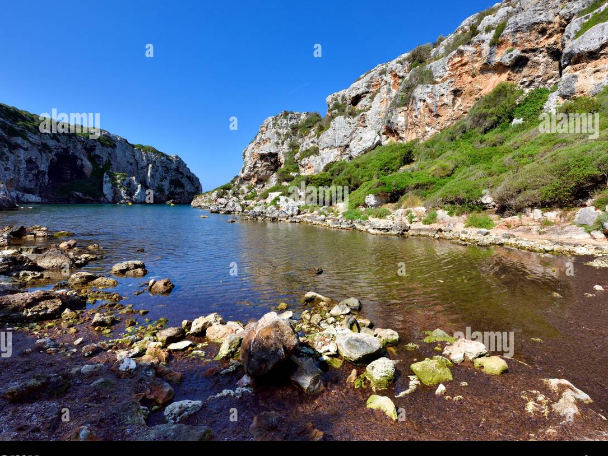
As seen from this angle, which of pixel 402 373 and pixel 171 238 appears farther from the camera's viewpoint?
pixel 171 238

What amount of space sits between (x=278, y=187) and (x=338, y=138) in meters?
21.3

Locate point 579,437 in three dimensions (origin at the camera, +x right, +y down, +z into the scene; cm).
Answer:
(435, 330, 407)

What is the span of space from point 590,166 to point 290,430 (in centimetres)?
2614

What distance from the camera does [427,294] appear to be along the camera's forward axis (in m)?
11.4

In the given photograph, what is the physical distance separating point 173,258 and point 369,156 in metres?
49.4

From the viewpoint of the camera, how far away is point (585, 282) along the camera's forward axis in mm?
11217

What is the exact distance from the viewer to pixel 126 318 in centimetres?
950

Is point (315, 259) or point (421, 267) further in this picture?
point (315, 259)

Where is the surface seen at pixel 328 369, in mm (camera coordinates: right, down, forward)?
(619, 3361, 6467)

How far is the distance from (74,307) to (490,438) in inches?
492

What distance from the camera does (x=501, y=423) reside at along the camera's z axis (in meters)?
4.49

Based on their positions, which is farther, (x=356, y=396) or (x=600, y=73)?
(x=600, y=73)

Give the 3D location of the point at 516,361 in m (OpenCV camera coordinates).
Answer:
(5.23, 3.25, 6.38)

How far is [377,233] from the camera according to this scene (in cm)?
3022

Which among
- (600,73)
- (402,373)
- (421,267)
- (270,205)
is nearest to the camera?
(402,373)

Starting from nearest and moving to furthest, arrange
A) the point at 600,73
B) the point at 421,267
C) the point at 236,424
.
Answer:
1. the point at 236,424
2. the point at 421,267
3. the point at 600,73

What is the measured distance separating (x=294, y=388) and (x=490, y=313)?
7.66 meters

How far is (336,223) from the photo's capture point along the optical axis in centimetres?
3822

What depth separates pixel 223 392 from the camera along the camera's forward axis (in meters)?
5.59

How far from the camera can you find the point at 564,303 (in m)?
9.50

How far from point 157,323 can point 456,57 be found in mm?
60051

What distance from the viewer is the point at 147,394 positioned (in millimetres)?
5463
